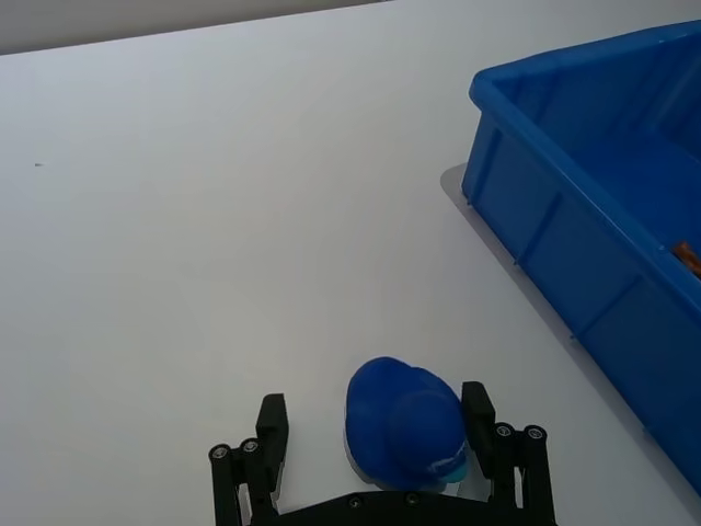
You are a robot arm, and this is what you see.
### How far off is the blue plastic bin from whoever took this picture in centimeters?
Approximately 26.6 centimetres.

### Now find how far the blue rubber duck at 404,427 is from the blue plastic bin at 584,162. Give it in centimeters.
Approximately 21.1 centimetres.

